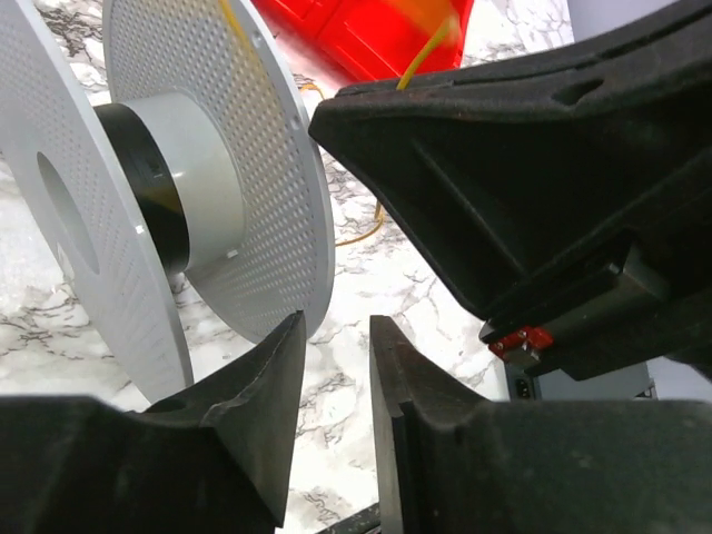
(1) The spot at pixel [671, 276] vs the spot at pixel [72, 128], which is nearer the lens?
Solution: spot at pixel [671, 276]
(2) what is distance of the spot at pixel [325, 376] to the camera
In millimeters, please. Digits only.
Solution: 367
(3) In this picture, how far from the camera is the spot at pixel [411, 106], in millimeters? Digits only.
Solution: 111
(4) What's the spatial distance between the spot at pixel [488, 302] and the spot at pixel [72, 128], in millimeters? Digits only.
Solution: 123
